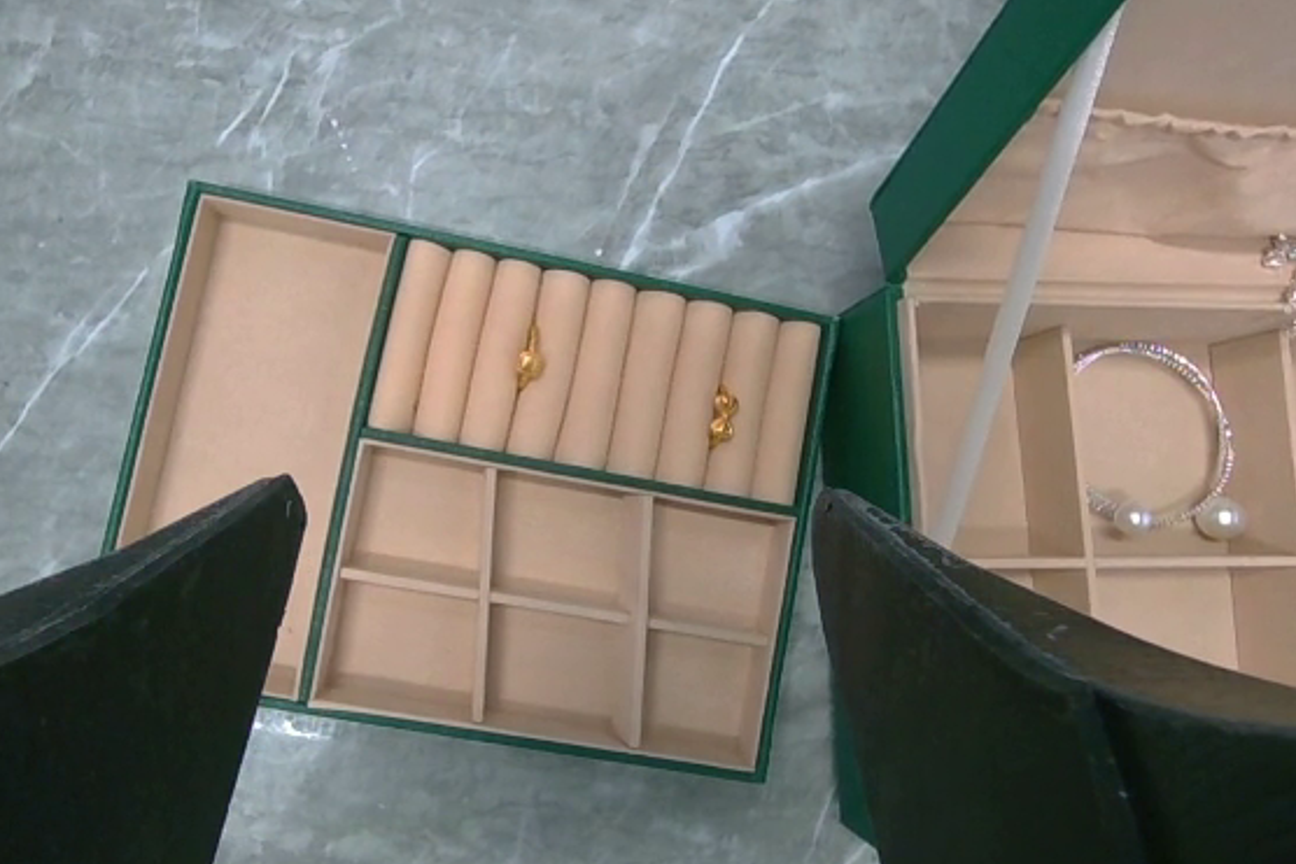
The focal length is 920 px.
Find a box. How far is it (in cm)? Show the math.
Position in the image: (548, 455)
Edges: (421, 727), (515, 249)
Apparent span = sqrt((515 - 421)^2 + (727 - 249)^2) = 487 px
True span ≈ 15.4 cm
Depth = focal length * true span / apparent span = 920 * 15.4 / 487 = 29.1 cm
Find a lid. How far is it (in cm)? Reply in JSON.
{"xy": [1201, 105], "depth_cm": 22.4}
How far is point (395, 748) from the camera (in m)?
0.299
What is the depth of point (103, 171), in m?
0.303
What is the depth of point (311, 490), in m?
0.301
